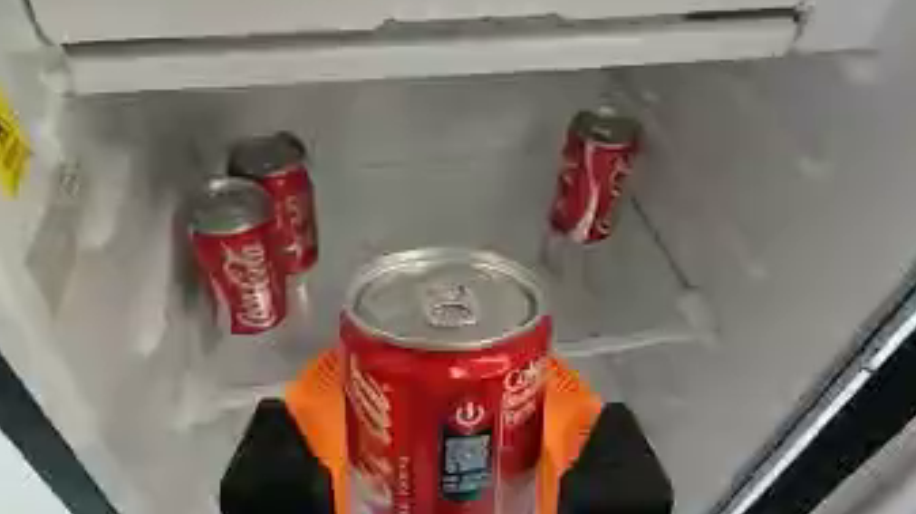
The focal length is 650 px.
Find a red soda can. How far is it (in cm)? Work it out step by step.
Pixel: (229, 218)
Edge pixels: (224, 179), (247, 332)
Span in the image = √((247 - 224)² + (332 - 179)²) = 155 px
True span ≈ 10.7 cm
Distance from the camera = focal length · true span / span in the image = 650 · 10.7 / 155 = 44.9 cm
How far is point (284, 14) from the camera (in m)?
0.253
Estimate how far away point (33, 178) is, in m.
0.249
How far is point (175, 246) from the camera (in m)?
0.430
